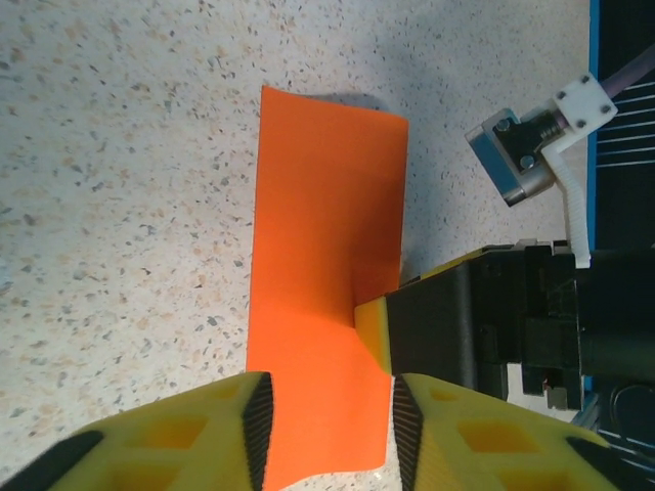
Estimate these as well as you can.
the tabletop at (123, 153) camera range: 0.139 metres
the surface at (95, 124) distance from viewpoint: 0.133 metres
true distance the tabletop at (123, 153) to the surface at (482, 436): 0.138 metres
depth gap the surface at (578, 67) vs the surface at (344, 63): 0.301 metres
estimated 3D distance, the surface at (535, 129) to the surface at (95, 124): 0.168 metres
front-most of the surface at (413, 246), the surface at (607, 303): the surface at (607, 303)
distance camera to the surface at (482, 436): 0.070 metres
